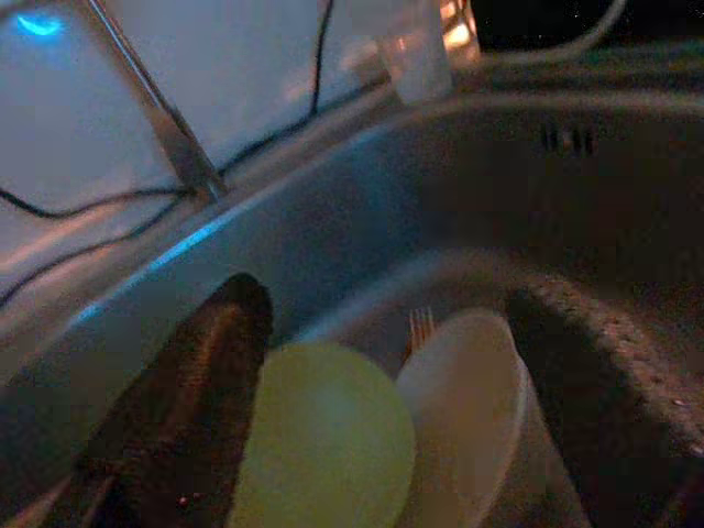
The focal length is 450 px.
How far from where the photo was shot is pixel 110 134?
1.310ft

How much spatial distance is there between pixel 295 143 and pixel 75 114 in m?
0.195

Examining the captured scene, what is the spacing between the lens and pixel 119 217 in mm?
422

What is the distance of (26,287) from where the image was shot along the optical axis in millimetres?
409

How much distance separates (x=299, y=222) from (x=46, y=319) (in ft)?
0.750

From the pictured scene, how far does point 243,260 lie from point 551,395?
0.354 m

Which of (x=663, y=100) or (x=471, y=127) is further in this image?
(x=471, y=127)

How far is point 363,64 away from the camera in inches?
19.91

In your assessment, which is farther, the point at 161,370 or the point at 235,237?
the point at 235,237

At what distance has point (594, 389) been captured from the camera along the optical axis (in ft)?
0.229

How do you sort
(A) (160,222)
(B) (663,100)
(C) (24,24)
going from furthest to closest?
(A) (160,222) → (C) (24,24) → (B) (663,100)

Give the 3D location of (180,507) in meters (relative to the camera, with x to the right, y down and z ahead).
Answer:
(-0.023, 0.032, 0.060)

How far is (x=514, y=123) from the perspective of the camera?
35.8 centimetres

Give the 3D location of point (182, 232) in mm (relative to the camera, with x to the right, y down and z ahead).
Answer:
(-153, -35, 400)

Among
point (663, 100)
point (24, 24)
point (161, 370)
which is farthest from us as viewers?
point (24, 24)

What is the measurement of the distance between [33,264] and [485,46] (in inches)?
18.71

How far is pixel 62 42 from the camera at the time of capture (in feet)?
1.167

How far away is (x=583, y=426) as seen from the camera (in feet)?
0.239

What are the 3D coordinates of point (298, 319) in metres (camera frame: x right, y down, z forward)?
(-0.055, 0.049, 0.451)

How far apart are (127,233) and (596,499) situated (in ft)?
1.455

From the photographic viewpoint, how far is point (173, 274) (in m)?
0.382

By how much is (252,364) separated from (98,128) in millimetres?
399
